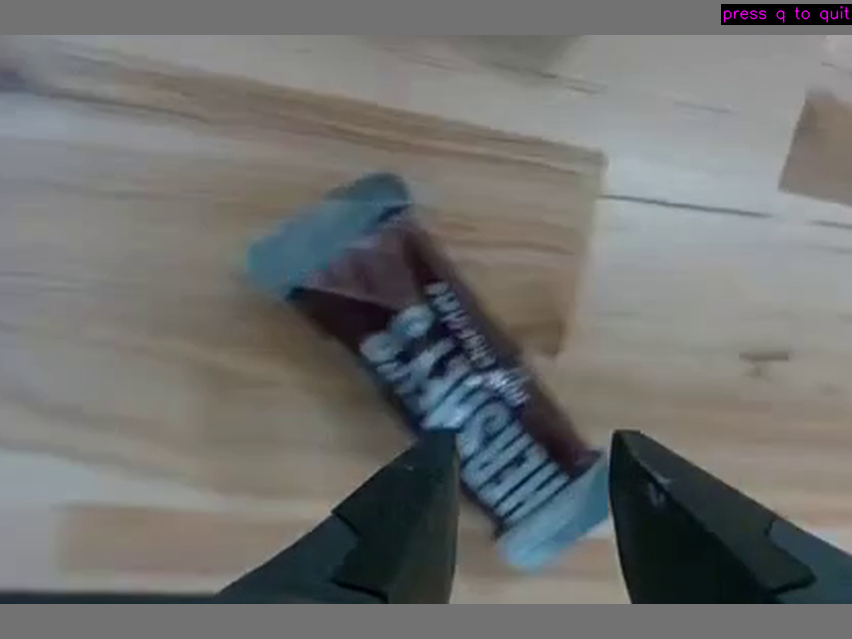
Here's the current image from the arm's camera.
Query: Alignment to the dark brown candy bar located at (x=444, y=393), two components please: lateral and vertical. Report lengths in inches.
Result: 0.7 inches left and 0.2 inches up to line up with the dark brown candy bar located at (x=444, y=393).
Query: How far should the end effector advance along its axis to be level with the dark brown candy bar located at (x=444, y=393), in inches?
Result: 0.8 inches from the fingertips.
